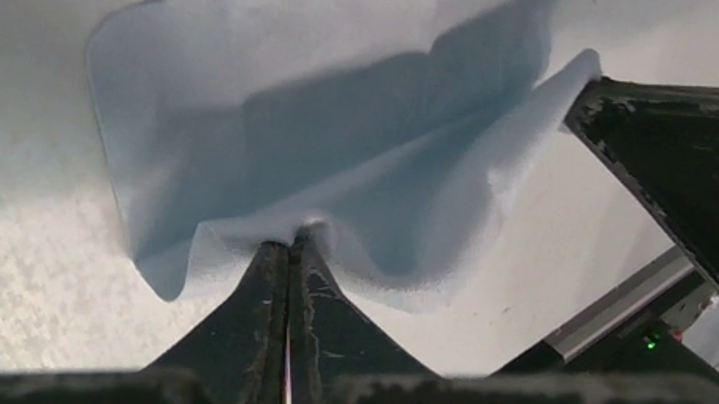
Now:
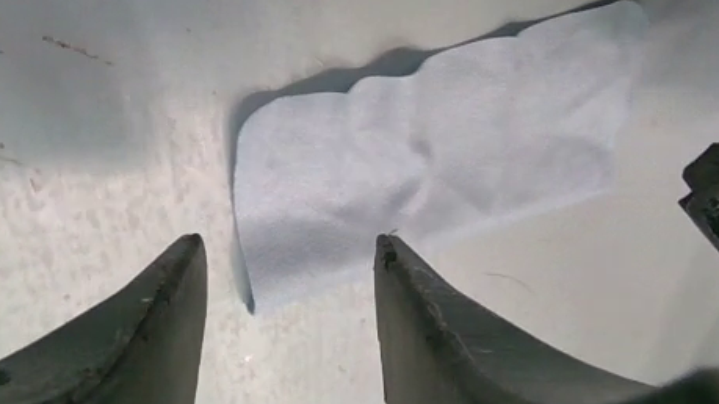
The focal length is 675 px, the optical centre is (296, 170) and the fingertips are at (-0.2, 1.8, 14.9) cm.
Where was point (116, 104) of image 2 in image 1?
out of view
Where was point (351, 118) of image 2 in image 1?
[237, 23]
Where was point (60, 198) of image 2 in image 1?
out of view
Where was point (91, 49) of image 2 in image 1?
out of view
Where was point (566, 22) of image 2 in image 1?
out of view
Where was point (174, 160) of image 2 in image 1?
[0, 91]
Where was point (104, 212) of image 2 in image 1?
out of view
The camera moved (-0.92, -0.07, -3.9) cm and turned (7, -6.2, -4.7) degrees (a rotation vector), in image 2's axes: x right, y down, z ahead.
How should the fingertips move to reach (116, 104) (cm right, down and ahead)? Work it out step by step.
Match in image 1: out of view, so can't triangulate
Estimated depth ≈ 14.9 cm
Right of the camera = (x − centre x) × depth ÷ focal length = (116 − 296) × 14.9 ÷ 675 = -4.0 cm
Down from the camera = (y − centre y) × depth ÷ focal length = (104 − 170) × 14.9 ÷ 675 = -1.5 cm
From the fingertips = (right, down, depth) − fingertips = (-4.0, -1.5, 14.9) − (-0.2, 1.8, 14.9) = (-3.8, -3.3, 0.0) cm
Between the fingers? no
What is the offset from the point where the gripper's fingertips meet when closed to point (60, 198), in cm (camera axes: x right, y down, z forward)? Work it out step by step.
Match in image 1: out of view, so can't triangulate
Estimated depth ≈ 15.5 cm
Right of the camera = (x − centre x) × depth ÷ focal length = (60 − 296) × 15.5 ÷ 675 = -5.4 cm
Down from the camera = (y − centre y) × depth ÷ focal length = (198 − 170) × 15.5 ÷ 675 = 0.6 cm
From the fingertips = (right, down, depth) − fingertips = (-5.4, 0.6, 15.5) − (-0.2, 1.8, 14.9) = (-5.2, -1.2, 0.6) cm
Between the fingers? no
